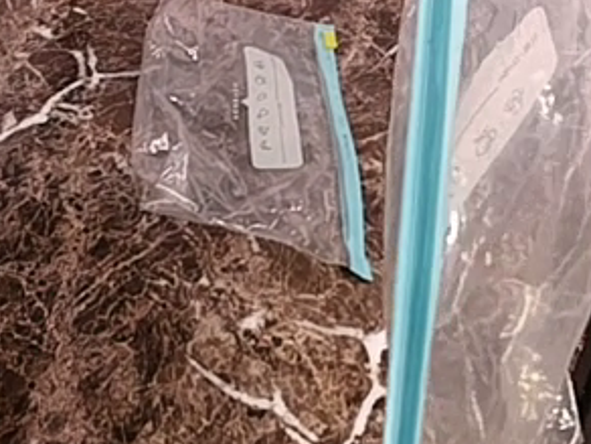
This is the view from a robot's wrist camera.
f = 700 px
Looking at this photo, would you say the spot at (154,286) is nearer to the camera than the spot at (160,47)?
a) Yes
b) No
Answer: a)
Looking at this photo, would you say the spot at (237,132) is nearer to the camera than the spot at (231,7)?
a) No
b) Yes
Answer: b)
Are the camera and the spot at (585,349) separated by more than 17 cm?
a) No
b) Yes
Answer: b)
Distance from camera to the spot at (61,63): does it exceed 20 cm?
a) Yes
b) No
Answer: a)
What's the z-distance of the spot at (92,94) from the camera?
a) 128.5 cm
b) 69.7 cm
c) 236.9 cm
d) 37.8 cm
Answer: d)
